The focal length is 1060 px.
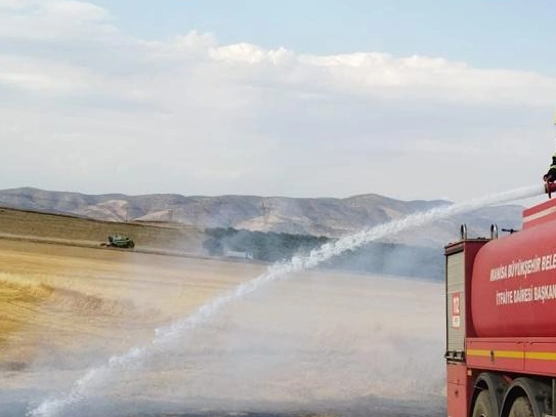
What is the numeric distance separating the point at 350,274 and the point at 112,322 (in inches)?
1454

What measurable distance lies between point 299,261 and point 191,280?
3522 cm

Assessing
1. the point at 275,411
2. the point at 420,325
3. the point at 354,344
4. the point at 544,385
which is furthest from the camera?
the point at 420,325

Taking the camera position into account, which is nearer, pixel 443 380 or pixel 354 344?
pixel 443 380

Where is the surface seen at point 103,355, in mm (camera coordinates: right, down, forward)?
(-4532, 3813, 27237)

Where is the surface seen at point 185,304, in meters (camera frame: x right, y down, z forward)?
(-3.49, 3.65, 39.88)

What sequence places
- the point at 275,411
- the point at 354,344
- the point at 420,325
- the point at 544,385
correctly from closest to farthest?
the point at 544,385
the point at 275,411
the point at 354,344
the point at 420,325

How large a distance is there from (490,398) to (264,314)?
29308mm

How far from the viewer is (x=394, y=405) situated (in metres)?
21.1

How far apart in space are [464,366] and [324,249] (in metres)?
7.13

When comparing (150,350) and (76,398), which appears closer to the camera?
(76,398)

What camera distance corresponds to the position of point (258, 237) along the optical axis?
7138 cm

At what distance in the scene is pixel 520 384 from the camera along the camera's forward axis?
10755 mm

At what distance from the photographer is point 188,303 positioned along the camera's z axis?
40196mm

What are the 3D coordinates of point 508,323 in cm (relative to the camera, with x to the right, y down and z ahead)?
(241, 121, 1126)

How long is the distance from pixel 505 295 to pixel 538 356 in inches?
55.2

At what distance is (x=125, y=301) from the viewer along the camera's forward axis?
3701cm

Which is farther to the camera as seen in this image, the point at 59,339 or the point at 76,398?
the point at 59,339

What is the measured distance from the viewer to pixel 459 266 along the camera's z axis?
44.2 ft

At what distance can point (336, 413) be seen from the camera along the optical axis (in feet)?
63.4

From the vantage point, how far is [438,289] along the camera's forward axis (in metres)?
57.3

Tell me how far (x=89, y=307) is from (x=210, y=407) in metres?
16.8

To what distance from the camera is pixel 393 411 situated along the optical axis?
19858 mm
